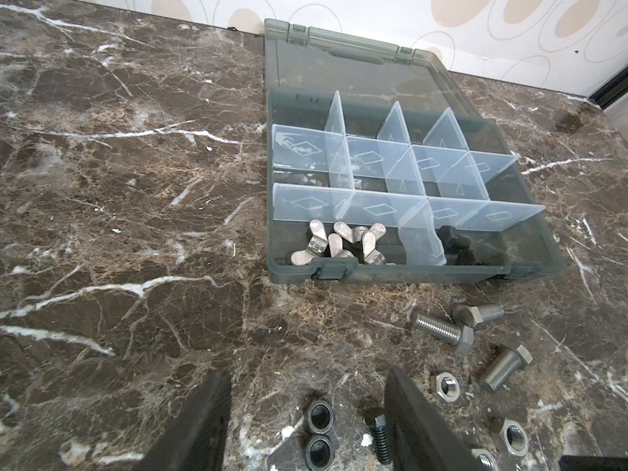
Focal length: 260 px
- Reading this photo left to right like a line of text, which comes first, the silver nut seen at (506, 430) or the black screw seen at (376, 422)?
= the black screw
- Which way, right or left in the camera's view, would the silver nut seen at (506, 430) move if kicked on the side turned toward the black screw seen at (376, 422)?
= right
